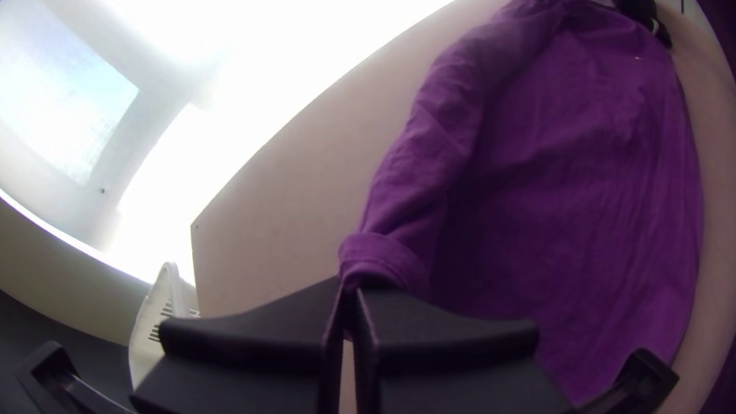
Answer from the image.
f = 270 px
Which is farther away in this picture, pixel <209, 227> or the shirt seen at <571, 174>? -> pixel <209, 227>
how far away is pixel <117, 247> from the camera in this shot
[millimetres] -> 524 mm from the camera.
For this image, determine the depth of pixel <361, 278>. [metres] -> It's 0.093 m away.
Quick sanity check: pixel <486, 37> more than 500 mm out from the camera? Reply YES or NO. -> NO
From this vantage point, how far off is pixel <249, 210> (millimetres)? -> Its depth is about 376 mm.
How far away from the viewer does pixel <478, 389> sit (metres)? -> Its depth is about 0.035 m.
